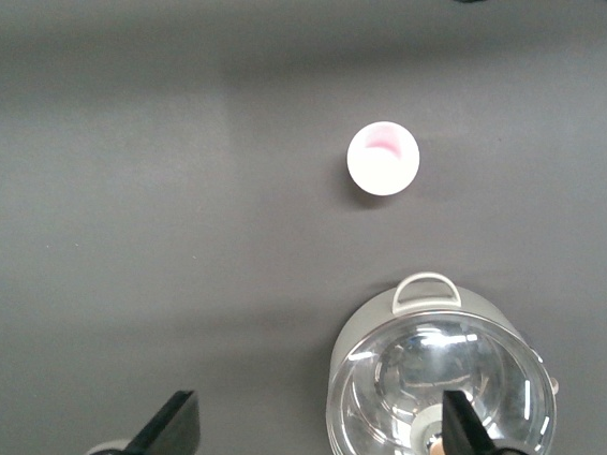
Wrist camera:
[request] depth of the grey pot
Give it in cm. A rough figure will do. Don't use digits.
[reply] Fifty-five centimetres
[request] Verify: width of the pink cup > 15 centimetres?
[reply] No
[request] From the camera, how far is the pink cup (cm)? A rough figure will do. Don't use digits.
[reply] Fifty-two centimetres
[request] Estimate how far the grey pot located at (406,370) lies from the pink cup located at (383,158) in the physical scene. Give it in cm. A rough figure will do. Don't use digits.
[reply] Twenty-eight centimetres
